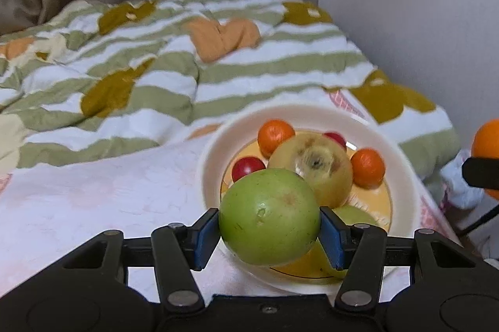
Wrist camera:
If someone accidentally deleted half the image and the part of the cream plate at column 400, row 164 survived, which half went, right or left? left
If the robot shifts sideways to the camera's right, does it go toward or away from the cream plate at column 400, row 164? toward
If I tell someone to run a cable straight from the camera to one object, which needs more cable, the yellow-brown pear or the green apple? the yellow-brown pear
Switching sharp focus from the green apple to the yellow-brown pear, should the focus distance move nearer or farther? farther
